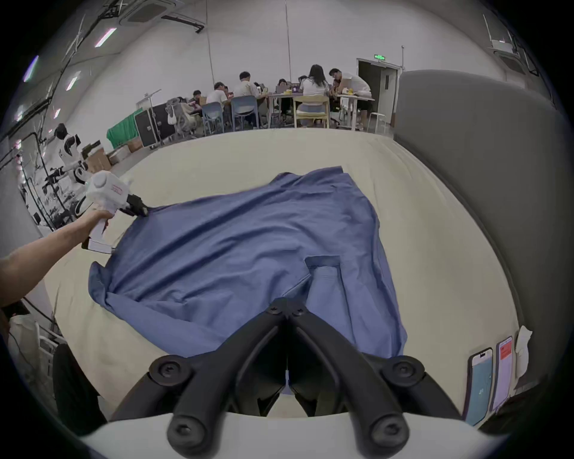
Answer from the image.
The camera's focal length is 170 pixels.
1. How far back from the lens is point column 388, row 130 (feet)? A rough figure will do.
12
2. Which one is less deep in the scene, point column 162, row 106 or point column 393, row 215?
point column 393, row 215
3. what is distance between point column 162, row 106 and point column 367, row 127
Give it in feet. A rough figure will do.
19
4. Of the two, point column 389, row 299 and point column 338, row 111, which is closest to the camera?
point column 389, row 299
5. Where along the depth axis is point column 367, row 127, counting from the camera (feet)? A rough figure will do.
11
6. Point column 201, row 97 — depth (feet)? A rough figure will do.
10
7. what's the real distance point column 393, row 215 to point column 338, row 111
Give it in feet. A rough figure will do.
13
